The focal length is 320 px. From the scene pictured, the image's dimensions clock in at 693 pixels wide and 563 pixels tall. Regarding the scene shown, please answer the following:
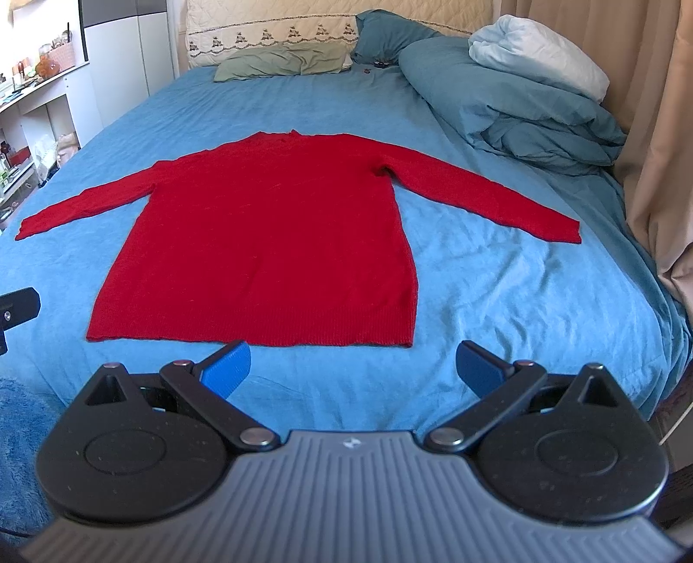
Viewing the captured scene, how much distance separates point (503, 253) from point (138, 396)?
492 mm

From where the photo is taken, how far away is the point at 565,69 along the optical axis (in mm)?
566

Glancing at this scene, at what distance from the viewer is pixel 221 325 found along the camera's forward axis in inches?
13.69

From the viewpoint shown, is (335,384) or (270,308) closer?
(335,384)

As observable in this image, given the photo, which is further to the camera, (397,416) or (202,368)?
(397,416)

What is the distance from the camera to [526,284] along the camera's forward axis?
0.411 metres

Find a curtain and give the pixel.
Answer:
(658, 130)

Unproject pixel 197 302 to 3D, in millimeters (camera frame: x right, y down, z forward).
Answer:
(-192, 34, 370)

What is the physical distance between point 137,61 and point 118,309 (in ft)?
5.218

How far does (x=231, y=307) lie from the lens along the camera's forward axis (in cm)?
36.6

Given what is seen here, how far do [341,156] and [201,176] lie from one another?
29.0cm

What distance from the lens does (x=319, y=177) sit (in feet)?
1.881

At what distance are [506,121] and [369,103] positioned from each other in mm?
468

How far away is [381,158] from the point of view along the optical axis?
1.999ft

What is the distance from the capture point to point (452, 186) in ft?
1.839

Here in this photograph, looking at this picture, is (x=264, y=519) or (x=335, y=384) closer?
(x=264, y=519)

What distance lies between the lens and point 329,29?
53.67 inches

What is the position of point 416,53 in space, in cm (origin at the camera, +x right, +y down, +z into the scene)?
(25.0, -85.0, 101.0)
